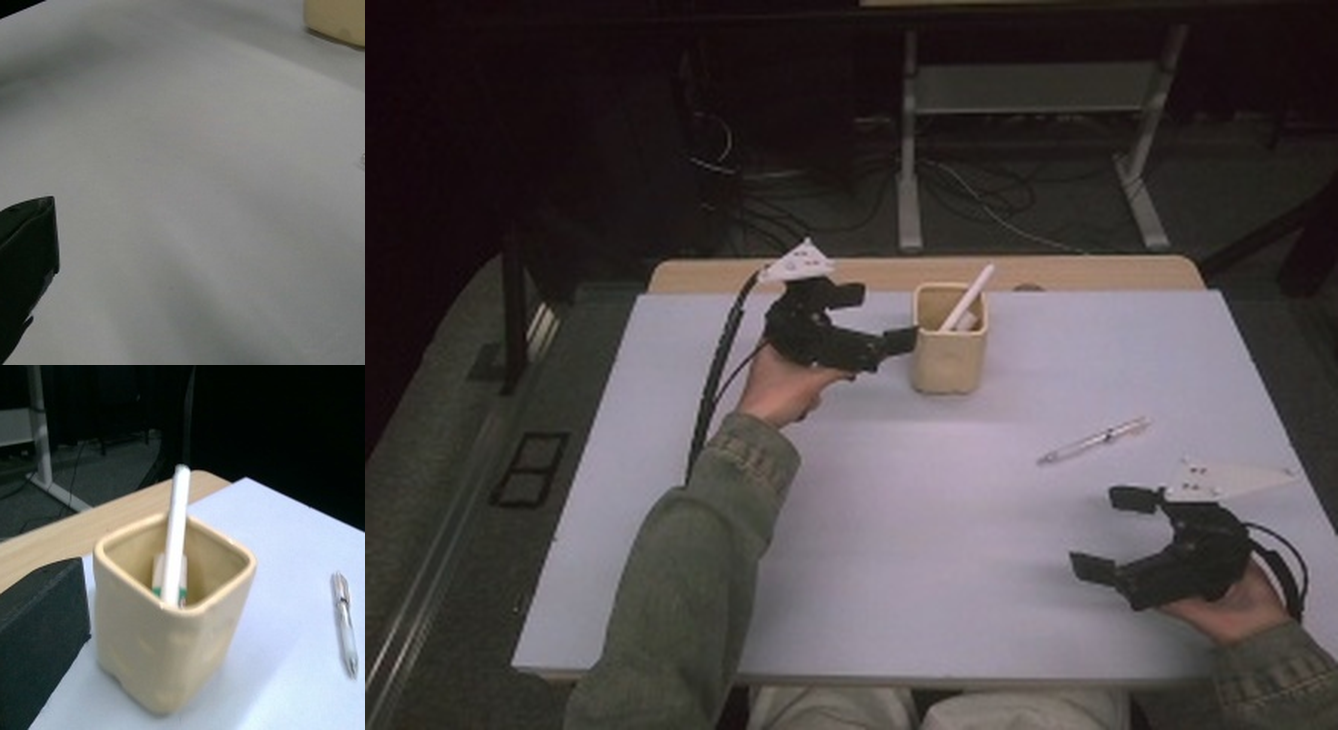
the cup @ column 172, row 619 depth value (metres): 0.170
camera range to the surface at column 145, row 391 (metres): 2.427
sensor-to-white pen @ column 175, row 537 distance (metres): 0.225
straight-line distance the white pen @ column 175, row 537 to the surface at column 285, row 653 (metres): 0.155
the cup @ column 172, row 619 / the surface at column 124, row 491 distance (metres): 1.772
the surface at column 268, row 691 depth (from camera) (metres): 0.258
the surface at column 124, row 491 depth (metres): 1.879
